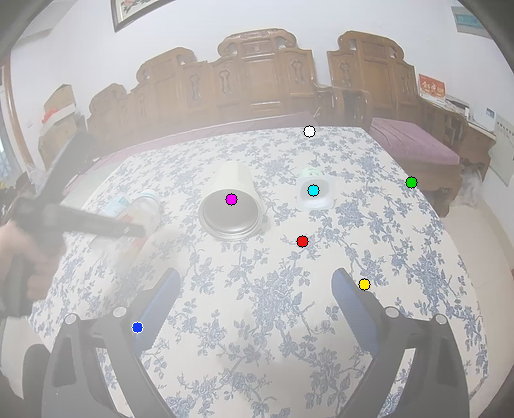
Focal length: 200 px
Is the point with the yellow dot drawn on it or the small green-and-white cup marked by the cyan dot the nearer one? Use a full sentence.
Of the point with the yellow dot drawn on it and the small green-and-white cup marked by the cyan dot, the lower depth value goes to the point with the yellow dot drawn on it.
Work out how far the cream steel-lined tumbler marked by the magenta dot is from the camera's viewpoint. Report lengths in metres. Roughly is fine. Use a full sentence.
The estimated depth of the cream steel-lined tumbler marked by the magenta dot from the camera is 0.31 meters.
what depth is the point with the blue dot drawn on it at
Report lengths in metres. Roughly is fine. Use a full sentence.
From the viewpoint of this photo, the point with the blue dot drawn on it is 0.06 meters away.
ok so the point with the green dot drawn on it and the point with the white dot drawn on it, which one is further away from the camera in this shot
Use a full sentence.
Between the point with the green dot drawn on it and the point with the white dot drawn on it, the one lying at greater depth is the point with the white dot drawn on it.
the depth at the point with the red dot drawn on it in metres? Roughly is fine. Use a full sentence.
The point with the red dot drawn on it sits 0.29 meters from the camera.
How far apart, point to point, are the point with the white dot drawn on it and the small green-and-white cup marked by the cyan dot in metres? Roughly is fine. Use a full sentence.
distance from the point with the white dot drawn on it to the small green-and-white cup marked by the cyan dot is roughly 0.40 meters
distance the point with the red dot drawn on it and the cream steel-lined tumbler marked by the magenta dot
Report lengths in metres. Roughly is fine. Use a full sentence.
As the crow flies, the point with the red dot drawn on it to the cream steel-lined tumbler marked by the magenta dot is 0.12 meters.
